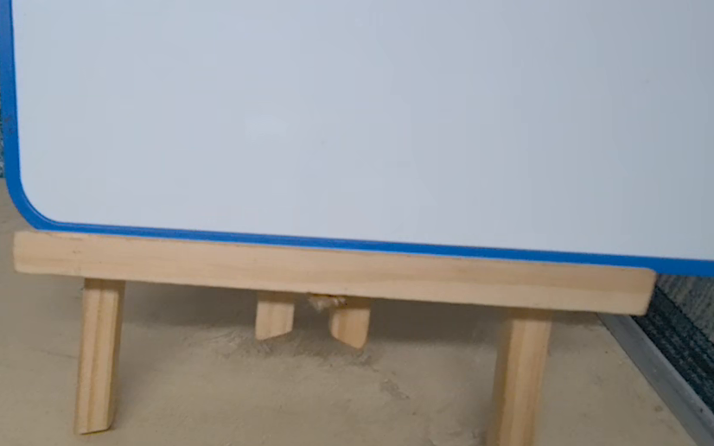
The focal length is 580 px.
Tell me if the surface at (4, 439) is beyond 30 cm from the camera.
No

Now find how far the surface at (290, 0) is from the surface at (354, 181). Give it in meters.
0.061

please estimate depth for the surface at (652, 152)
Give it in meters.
0.235

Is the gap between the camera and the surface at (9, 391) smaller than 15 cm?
No

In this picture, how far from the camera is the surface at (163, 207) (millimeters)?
211

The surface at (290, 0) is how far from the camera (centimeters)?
21.1

